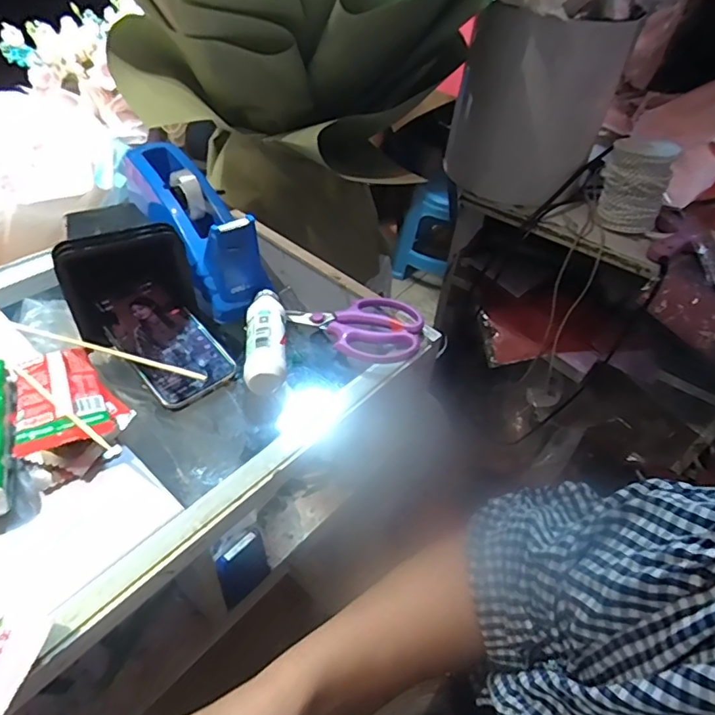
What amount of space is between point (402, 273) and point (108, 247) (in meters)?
1.505

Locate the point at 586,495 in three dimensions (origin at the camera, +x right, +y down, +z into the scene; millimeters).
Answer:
(157, 94, 352)

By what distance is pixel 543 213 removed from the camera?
826 mm

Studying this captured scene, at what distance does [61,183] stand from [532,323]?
75.7 cm

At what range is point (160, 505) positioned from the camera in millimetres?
389

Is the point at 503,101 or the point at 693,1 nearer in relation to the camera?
the point at 503,101

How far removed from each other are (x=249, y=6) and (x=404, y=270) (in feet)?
4.561

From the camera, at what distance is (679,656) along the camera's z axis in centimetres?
21.1

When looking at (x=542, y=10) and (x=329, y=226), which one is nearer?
(x=542, y=10)

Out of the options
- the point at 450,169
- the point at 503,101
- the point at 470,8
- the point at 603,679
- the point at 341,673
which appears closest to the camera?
the point at 603,679

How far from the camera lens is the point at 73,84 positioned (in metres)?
1.210

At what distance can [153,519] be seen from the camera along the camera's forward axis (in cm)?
38.1

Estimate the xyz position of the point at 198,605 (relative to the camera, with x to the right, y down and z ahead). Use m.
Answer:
(-0.152, 0.238, 0.499)

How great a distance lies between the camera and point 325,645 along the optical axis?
299 mm

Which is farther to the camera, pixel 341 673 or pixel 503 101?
pixel 503 101

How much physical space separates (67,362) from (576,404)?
84.8cm

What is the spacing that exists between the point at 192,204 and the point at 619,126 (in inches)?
35.02

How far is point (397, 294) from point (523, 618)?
4.969ft

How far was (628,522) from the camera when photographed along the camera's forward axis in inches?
10.60

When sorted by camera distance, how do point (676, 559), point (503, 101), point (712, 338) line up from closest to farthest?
point (676, 559)
point (712, 338)
point (503, 101)

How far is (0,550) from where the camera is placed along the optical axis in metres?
0.347

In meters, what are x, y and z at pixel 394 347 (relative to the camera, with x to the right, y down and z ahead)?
(0.038, -0.010, 0.517)

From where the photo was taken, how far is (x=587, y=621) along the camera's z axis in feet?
0.815
